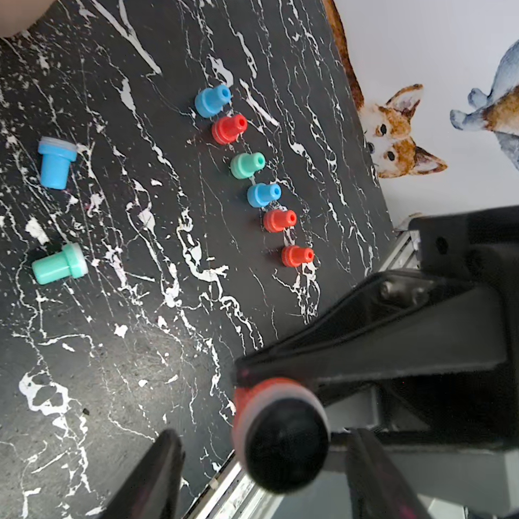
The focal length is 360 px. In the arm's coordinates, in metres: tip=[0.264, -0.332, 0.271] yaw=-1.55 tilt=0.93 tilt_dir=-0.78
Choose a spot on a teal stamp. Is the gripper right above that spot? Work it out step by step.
Teal stamp: pixel (59, 265)
Spot straight below the gripper: (268, 448)
Error right in the picture ≈ 0.006 m, after correcting for the viewing angle (in raw pixels, the point is left of the landing spot)
Error up in the picture ≈ 0.058 m
Picture right, in the arm's axes = (cos(yaw), sin(yaw)) = (cos(-1.55), sin(-1.55)) = (0.021, -1.000)
Picture up, in the arm's axes = (-sin(yaw), cos(yaw)) = (1.000, 0.021)
Move = error right × picture right + error up × picture up = 0.006 × (0.021, -1.000) + 0.058 × (1.000, 0.021) = (0.058, -0.005) m
Target = tip + move = (0.264, -0.332) + (0.058, -0.005) = (0.322, -0.337) m
Distance to move = √(0.058² + (-0.005)²) = 0.058 m
Lined up (within 0.02 m)? 0.058 ≥ 0.02, so no
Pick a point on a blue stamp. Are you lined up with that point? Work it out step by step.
Blue stamp: pixel (53, 163)
Spot straight below the gripper: (268, 448)
Error right in the picture ≈ -0.002 m
Error up in the picture ≈ 0.131 m
Picture right, in the arm's axes = (cos(yaw), sin(yaw)) = (cos(-1.55), sin(-1.55)) = (0.021, -1.000)
Picture up, in the arm's axes = (-sin(yaw), cos(yaw)) = (1.000, 0.021)
Move = error right × picture right + error up × picture up = -0.002 × (0.021, -1.000) + 0.131 × (1.000, 0.021) = (0.131, 0.005) m
Target = tip + move = (0.264, -0.332) + (0.131, 0.005) = (0.395, -0.327) m
Distance to move = √(0.131² + 0.005²) = 0.131 m
Lined up (within 0.02 m)? 0.131 ≥ 0.02, so no
